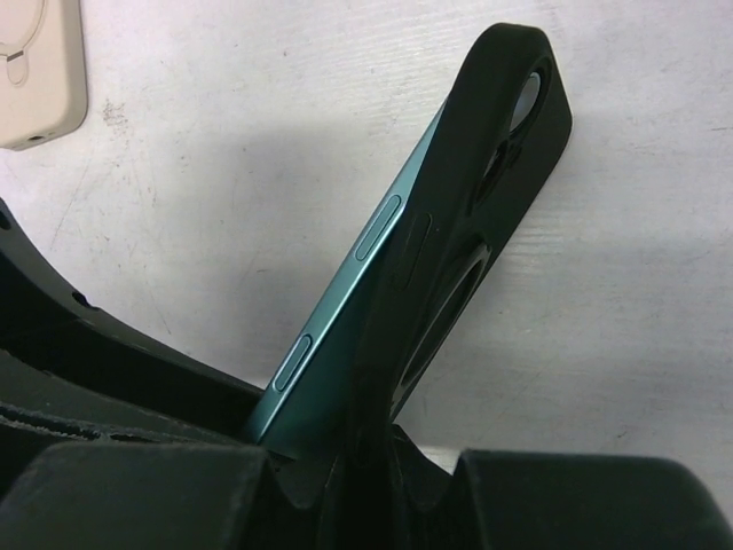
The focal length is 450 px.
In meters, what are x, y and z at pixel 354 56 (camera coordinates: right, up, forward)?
(-0.004, 0.083, 0.172)

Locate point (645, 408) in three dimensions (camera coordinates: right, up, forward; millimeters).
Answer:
(88, -42, 140)

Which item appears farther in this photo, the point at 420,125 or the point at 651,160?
the point at 420,125

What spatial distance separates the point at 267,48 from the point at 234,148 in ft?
0.142

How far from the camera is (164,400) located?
0.412 feet

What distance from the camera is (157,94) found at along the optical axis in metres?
0.210

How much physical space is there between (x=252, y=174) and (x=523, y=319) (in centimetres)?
12.3

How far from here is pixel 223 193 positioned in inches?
7.78

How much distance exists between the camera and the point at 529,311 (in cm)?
15.2

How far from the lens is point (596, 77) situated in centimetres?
14.1

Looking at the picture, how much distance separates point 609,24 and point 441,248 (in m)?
0.109

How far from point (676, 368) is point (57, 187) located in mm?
289

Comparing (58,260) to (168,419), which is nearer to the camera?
(168,419)

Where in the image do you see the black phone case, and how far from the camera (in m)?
(504, 126), 0.086 m

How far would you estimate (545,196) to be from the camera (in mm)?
148

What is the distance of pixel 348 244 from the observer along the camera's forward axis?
0.176 m

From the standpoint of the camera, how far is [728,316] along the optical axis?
0.429 ft

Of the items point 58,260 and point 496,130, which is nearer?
point 496,130
